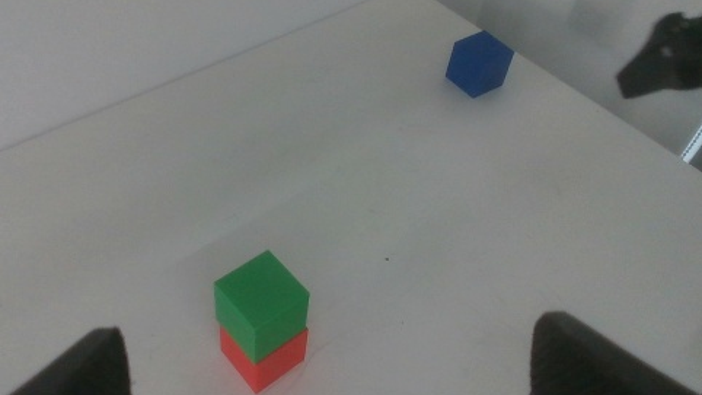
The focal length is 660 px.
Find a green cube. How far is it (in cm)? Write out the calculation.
Position in the image: (261, 296)
Opposite edges: (236, 269), (287, 340)
Size in pixels = sqrt((287 - 236)^2 + (340 - 269)^2) = 87 px
Actual size: about 6.7 cm
Distance = focal length * actual size / size in pixels = 660 * 6.7 / 87 = 50.8 cm
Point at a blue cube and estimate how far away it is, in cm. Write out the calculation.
Position in the image: (481, 56)
Opposite edges: (460, 88), (496, 38)
Size in pixels = sqrt((496 - 460)^2 + (88 - 38)^2) = 62 px
Actual size: about 7.2 cm
Distance = focal length * actual size / size in pixels = 660 * 7.2 / 62 = 76.6 cm
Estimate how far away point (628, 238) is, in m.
0.673
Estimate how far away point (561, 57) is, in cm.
98.5
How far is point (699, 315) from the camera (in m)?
0.614
